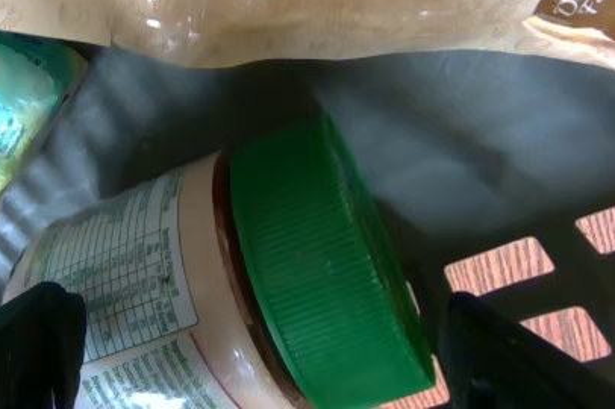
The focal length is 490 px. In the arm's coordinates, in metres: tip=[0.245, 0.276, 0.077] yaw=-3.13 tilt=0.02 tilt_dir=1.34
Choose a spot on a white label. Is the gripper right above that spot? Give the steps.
White label: at (108, 255)
Going straight down, the gripper lands at: (255, 311)
Error right in the image ~ -0.030 m
Error up in the image ~ 0.006 m
Image right, in the arm's axes = (cos(yaw), sin(yaw)) = (cos(-3.13), sin(-3.13)) = (-1.000, -0.012)
Image up, in the arm's axes = (-sin(yaw), cos(yaw)) = (0.012, -1.000)
Move = error right * image right + error up * image up = -0.030 * (-1.000, -0.012) + 0.006 * (0.012, -1.000) = (0.030, -0.006) m
New position = tip + move = (0.245, 0.276) + (0.030, -0.006) = (0.275, 0.270) m
Length of the move = sqrt(0.030**2 + (-0.006)**2) = 0.031 m
Lined up (within 0.02 m)? 0.031 >= 0.02, so no
